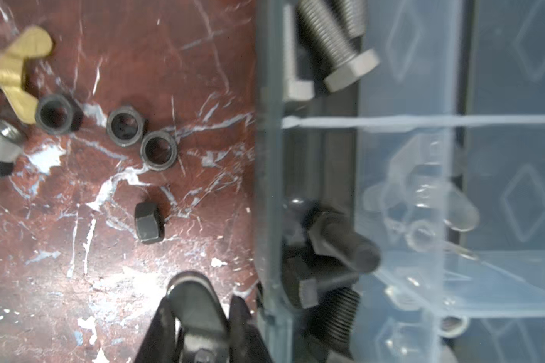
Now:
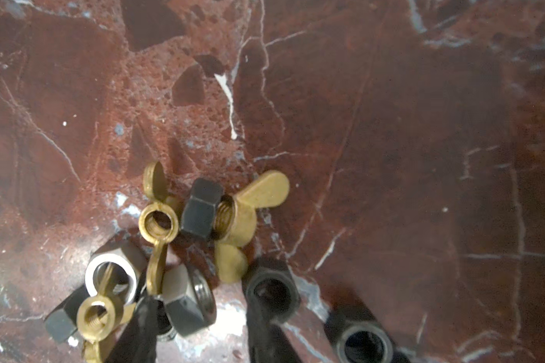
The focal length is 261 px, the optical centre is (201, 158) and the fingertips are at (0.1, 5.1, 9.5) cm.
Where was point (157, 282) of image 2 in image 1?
out of view
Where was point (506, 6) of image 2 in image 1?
out of view
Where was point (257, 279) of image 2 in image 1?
[40, 110]
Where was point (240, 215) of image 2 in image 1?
[7, 61]
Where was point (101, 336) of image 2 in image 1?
out of view
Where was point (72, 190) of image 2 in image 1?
out of view
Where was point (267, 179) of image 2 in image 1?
[27, 34]
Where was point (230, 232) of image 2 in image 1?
[0, 72]
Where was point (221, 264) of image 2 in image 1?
[17, 108]
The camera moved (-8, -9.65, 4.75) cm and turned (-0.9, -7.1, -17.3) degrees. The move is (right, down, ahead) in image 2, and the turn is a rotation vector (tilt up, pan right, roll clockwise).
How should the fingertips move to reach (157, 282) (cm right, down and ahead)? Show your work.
Match in image 1: out of view, so can't triangulate
Estimated depth ≈ 10.2 cm
Right of the camera ≈ -1.7 cm
Down from the camera ≈ 4.5 cm
From the fingertips = (right, down, depth) - fingertips = (-1.7, 4.5, 10.2) - (0.1, 5.1, 9.5) = (-1.8, -0.6, 0.7) cm
Would closing now pinch that exact spot? maybe
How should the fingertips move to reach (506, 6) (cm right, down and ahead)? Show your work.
Match in image 1: out of view, so can't triangulate
Estimated depth ≈ 9.6 cm
Right of the camera ≈ 11.2 cm
Down from the camera ≈ -5.2 cm
From the fingertips = (right, down, depth) - fingertips = (11.2, -5.2, 9.6) - (0.1, 5.1, 9.5) = (11.1, -10.3, 0.1) cm
Would closing now pinch that exact spot? no
